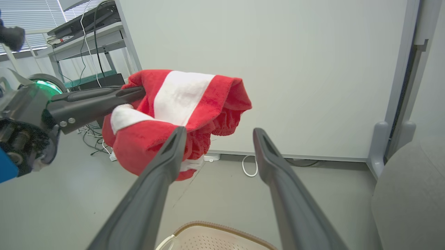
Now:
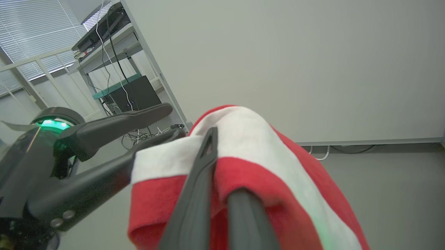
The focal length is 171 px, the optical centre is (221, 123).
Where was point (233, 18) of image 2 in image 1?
[216, 39]
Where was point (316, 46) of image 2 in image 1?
[279, 74]
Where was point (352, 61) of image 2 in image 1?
[305, 90]
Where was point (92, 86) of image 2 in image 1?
[61, 74]
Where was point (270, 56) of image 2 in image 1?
[243, 76]
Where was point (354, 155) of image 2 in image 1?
[302, 168]
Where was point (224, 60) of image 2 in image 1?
[204, 72]
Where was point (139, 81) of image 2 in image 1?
[113, 78]
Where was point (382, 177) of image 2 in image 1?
[321, 187]
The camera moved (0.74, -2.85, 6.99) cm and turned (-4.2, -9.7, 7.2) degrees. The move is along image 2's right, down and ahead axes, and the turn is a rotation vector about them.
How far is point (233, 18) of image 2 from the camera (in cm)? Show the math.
Same point in image 1: (216, 39)
Lens distortion: small
Without the rotation = (216, 39) rotated by (4.2, 9.7, -7.2) degrees = (234, 22)
Shift in y = 22 - 18 = 4 px, too small to triangulate
Depth: about 53.3 cm
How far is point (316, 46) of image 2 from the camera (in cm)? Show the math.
Same point in image 1: (279, 74)
Lens distortion: small
Without the rotation = (279, 74) rotated by (4.2, 9.7, -7.2) degrees = (307, 46)
Shift in x = 307 - 316 = -9 px, too small to triangulate
Depth: about 48.7 cm
